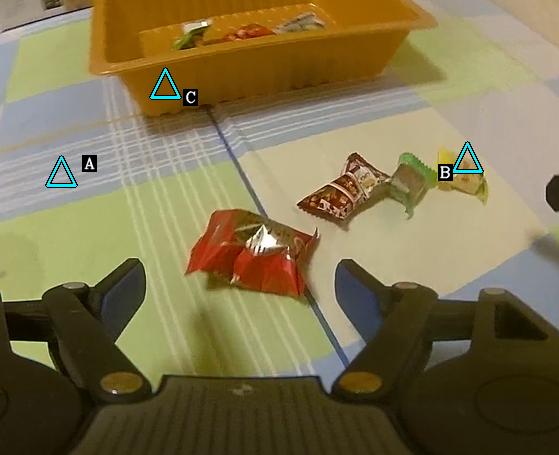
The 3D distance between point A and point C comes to 9.7 cm.
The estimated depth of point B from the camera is 28.2 cm.
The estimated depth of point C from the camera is 26.0 cm.
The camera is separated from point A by 25.6 cm.
